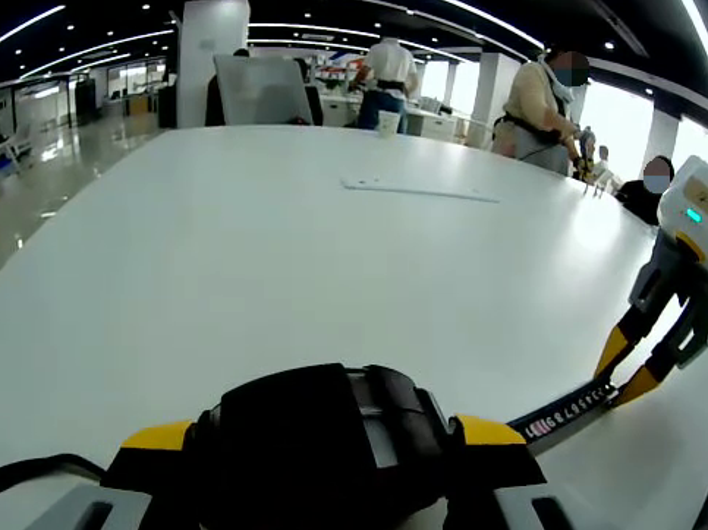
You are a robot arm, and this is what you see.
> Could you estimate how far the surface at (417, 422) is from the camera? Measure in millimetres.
72
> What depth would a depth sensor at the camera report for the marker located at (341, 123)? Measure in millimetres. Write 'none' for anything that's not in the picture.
none
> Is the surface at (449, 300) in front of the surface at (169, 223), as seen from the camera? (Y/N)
Y
